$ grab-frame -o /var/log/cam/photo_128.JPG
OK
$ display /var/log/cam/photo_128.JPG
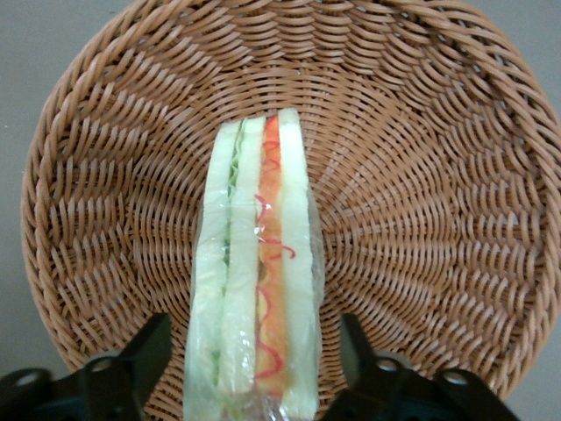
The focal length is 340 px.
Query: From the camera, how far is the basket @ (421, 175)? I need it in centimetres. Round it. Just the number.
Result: 21
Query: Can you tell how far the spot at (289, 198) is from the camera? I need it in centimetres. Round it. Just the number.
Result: 15
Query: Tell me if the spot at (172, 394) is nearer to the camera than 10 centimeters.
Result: No.
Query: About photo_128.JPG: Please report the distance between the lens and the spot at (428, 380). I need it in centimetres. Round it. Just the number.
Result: 11
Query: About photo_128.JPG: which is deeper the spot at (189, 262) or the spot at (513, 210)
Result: spot at (189, 262)
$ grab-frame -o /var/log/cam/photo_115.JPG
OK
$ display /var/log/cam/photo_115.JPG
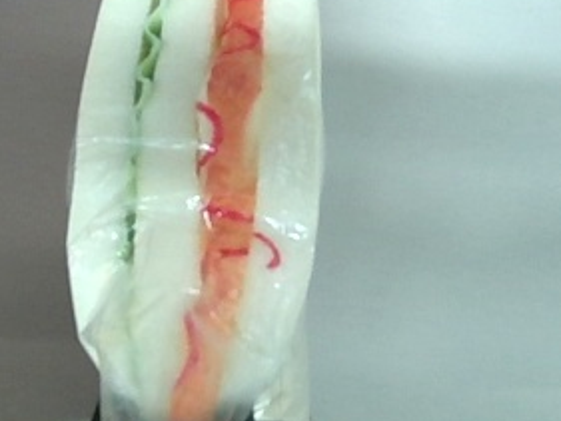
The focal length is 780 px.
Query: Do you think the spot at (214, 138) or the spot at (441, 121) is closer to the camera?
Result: spot at (214, 138)
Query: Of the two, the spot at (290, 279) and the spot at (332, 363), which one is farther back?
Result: spot at (332, 363)
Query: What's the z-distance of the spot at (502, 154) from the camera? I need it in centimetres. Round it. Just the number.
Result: 29
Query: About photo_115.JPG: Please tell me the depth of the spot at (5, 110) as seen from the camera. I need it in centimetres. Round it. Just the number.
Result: 29
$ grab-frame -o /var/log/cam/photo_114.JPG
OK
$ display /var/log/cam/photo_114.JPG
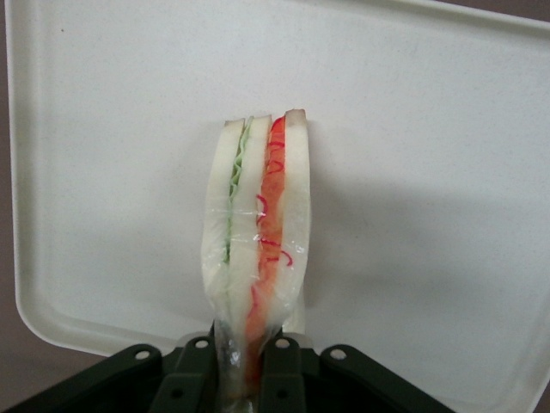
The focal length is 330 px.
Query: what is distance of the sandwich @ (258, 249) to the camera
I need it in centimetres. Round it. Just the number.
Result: 14
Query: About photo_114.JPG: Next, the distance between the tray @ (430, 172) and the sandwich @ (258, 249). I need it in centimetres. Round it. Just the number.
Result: 13
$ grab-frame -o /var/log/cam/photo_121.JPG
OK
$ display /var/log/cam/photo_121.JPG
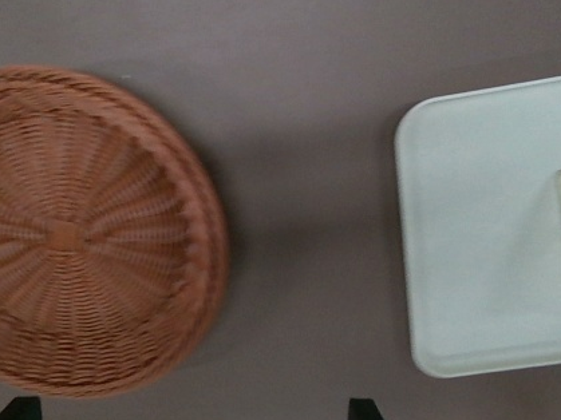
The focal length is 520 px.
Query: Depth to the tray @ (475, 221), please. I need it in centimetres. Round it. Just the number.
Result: 47
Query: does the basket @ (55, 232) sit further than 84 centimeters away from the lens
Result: No.
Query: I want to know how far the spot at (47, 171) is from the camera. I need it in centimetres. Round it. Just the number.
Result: 44
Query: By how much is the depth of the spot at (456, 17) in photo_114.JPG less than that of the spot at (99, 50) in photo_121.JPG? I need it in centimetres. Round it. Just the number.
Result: 24
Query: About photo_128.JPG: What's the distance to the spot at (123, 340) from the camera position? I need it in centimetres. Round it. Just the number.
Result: 22
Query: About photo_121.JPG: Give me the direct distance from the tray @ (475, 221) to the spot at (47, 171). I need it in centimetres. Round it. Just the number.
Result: 38
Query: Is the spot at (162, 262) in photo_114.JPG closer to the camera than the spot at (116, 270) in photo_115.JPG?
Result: No.
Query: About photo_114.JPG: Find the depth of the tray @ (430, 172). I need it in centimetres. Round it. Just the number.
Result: 21
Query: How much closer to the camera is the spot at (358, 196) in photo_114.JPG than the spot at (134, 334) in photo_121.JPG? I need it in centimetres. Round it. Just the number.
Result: 26
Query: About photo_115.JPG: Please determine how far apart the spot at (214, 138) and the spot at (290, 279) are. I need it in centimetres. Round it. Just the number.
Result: 3
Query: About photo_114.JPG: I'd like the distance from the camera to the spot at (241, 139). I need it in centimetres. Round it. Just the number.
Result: 17
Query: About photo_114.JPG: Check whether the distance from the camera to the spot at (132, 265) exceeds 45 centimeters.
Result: No.
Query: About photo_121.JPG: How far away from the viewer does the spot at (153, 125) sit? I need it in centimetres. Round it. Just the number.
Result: 39
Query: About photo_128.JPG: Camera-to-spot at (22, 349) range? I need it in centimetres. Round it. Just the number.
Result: 26
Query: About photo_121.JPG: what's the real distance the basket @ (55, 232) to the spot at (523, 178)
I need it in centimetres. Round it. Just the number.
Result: 41
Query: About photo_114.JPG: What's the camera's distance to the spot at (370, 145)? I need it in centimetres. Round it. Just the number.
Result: 20
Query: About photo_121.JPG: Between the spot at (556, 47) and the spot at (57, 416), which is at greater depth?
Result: spot at (57, 416)
